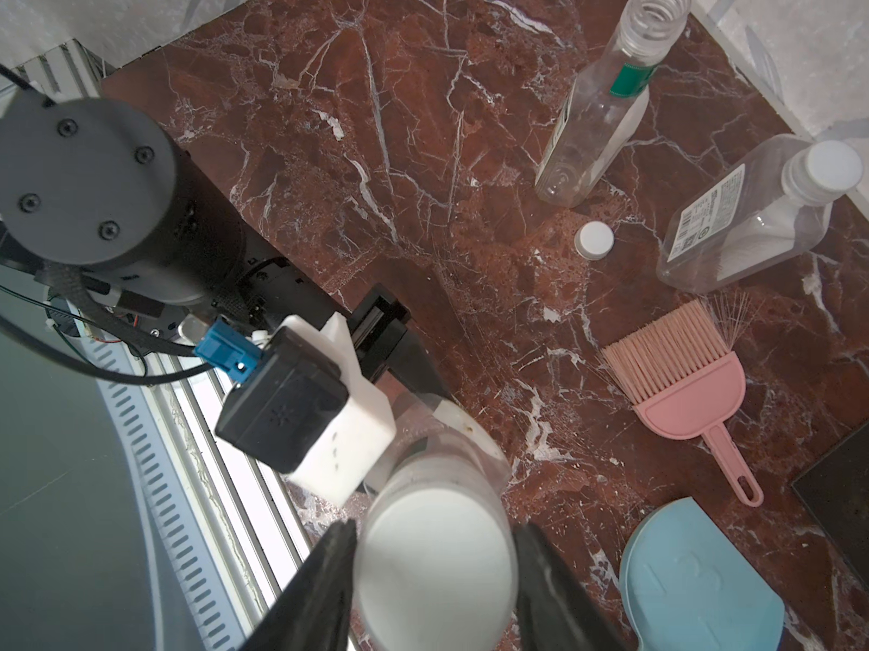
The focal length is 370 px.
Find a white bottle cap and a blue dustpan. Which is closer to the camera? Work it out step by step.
White bottle cap: pixel (592, 240), depth ~ 41.3 cm
Blue dustpan: pixel (701, 602), depth ~ 35.9 cm
Comparison: 35.9 < 41.3
Closer: blue dustpan
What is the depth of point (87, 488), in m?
0.389
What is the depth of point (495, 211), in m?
0.433
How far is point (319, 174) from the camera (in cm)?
44.7
